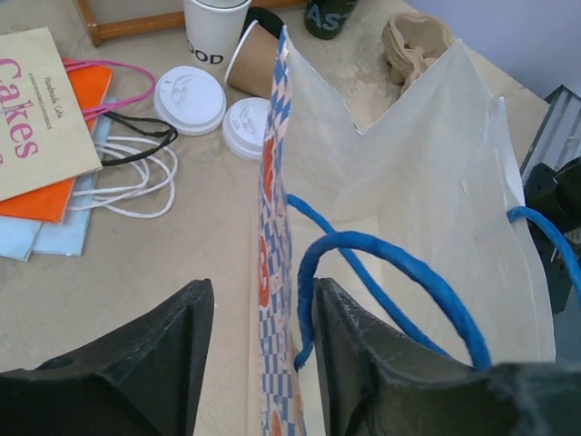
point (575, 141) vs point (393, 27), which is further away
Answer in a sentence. Point (575, 141) is further.
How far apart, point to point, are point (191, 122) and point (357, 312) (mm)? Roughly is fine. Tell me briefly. Straight line: 415 mm.
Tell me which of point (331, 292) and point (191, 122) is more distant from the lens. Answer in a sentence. Point (191, 122) is the more distant one.
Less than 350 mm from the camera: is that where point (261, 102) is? No
